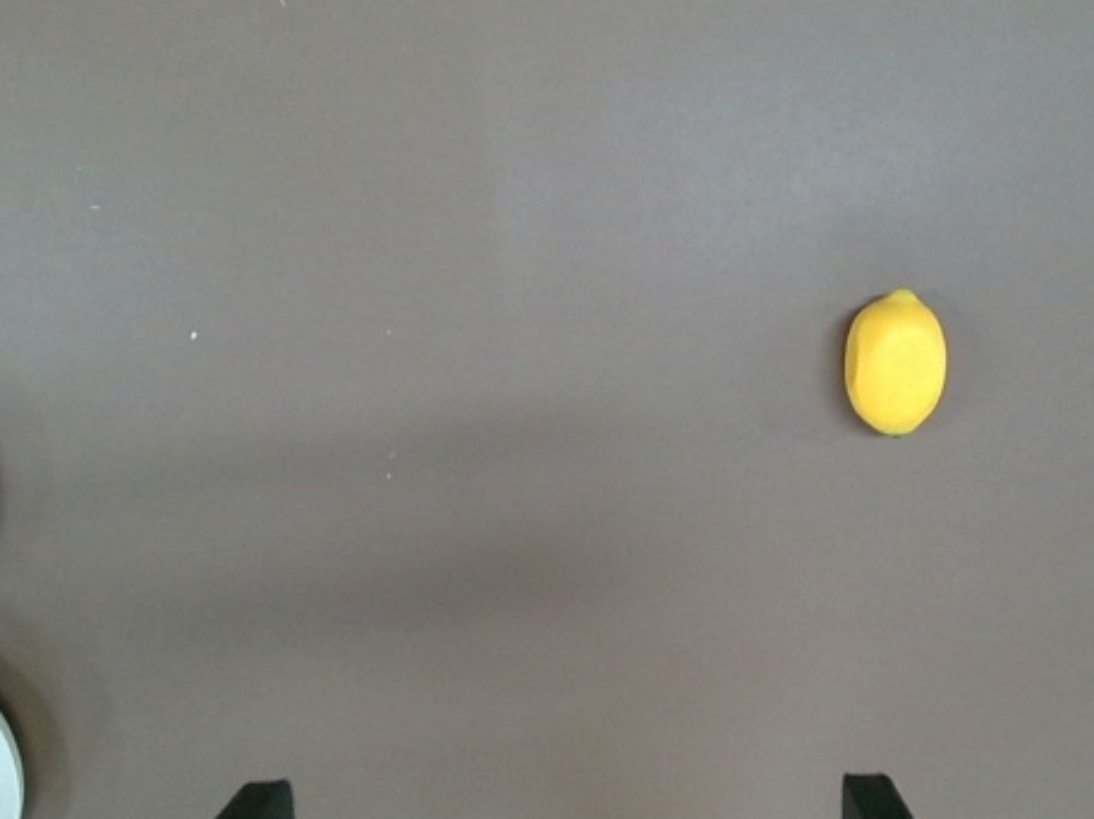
In reality, the lemon is 6 centimeters wide.
The object referred to as the lemon is roughly 9 centimeters long.
